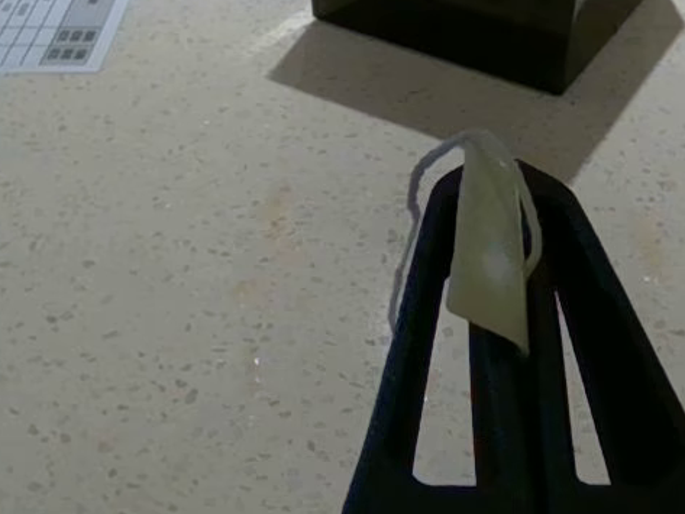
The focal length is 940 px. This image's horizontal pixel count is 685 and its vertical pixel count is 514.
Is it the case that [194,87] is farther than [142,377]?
Yes

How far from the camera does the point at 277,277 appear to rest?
0.32 metres

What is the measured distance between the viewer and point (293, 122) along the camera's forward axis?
0.38 meters

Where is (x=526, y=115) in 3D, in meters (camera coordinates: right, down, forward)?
(0.077, -0.059, 0.386)

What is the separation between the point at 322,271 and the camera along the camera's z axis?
0.32 m

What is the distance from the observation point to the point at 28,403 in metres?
0.28

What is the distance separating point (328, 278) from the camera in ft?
1.04

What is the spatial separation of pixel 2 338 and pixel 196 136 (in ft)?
0.38

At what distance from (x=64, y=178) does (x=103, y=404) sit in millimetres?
112

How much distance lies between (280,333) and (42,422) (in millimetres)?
73

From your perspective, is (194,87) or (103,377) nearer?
(103,377)

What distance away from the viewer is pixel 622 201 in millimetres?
344

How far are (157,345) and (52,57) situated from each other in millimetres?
185

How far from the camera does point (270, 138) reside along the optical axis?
1.239 ft

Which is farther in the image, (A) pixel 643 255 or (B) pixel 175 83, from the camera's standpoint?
(B) pixel 175 83

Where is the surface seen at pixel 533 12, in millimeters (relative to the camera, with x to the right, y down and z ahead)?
(77, -98, 375)

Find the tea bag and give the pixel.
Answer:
[491,251]

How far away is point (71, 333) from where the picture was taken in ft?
1.00
